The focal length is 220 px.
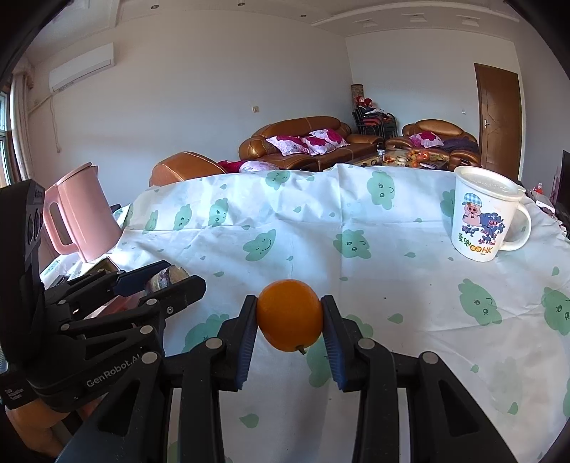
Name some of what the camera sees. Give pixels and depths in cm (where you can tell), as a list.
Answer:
- white cartoon mug (486,217)
- pink kettle (80,217)
- table (321,249): 25.4 cm

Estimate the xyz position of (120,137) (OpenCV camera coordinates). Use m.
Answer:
(-1.756, -1.131, 1.574)

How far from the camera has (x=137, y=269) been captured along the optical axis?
14.8 centimetres

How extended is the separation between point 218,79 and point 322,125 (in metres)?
1.69

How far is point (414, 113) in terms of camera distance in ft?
9.75

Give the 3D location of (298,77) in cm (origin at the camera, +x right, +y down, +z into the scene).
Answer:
(16.1, -266.7, 272.6)

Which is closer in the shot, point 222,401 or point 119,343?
point 119,343

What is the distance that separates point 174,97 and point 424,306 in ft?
9.06

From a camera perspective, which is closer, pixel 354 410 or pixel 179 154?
pixel 354 410

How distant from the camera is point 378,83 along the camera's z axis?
10.324ft

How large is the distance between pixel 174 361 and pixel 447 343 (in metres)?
0.19

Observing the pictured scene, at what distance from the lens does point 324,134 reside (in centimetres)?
275.4

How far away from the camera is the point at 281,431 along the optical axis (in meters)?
0.10

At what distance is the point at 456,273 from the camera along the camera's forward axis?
0.19 m

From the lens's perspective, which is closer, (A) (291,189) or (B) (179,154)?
(A) (291,189)

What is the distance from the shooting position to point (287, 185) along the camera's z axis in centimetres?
34.7

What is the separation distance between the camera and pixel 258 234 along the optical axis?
32.3 cm

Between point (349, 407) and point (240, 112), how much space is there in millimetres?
3022
